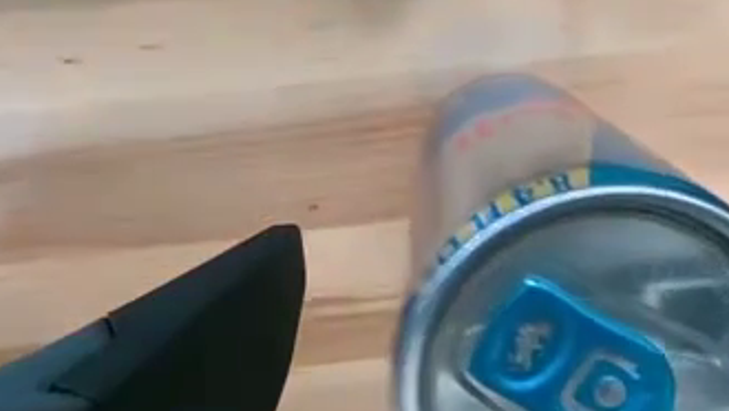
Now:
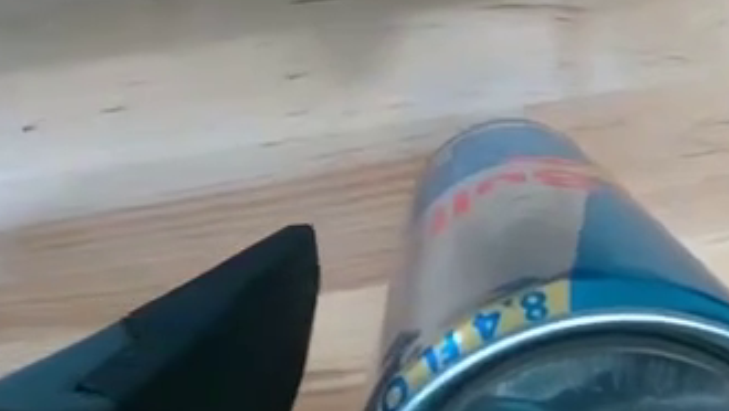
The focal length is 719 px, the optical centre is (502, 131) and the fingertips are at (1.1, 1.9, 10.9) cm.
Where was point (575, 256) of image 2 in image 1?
[589, 155]
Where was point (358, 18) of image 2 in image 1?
out of view
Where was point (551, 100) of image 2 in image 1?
[554, 58]
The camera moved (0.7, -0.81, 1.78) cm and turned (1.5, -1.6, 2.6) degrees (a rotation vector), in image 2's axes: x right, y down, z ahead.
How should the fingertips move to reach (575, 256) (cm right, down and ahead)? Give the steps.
In image 1: (589, 155)
Lens distortion: small
With the camera's turn undone = (589, 155) rotated by (-1.5, 1.6, -2.6) degrees = (611, 170)
Disparity in y = 170 - 256 = -86 px
Pixels from centre = 170 - 131 = 39 px
Depth = (focal length · move down - pixels from centre · move ahead) / disparity = (719 · (-0.81) - 39 · 1.78) / (-86) = (-582.39 - 69.42) / (-86) = -651.81 / (-86) = 7.6 cm
Right of the camera = (x - centre x) · depth / focal length = (575 - 502) · 7.6 / 719 = 0.8 cm
Down from the camera = (y - centre y) · depth / focal length = (256 - 131) · 7.6 / 719 = 1.3 cm
Offset = (right, down, depth) - fingertips = (0.8, 1.3, 7.6) - (1.1, 1.9, 10.9) = (-0.3, -0.6, -3.3) cm
Between the fingers? maybe
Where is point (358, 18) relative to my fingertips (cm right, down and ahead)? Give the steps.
In image 1: out of view, so can't triangulate
Estimated depth ≈ 18.7 cm
Right of the camera = (x - centre x) · depth / focal length = (358 - 502) · 18.7 / 719 = -3.7 cm
Down from the camera = (y - centre y) · depth / focal length = (18 - 131) · 18.7 / 719 = -2.9 cm
Offset = (right, down, depth) - fingertips = (-3.7, -2.9, 18.7) - (1.1, 1.9, 10.9) = (-4.8, -4.8, 7.8) cm
Between the fingers? no
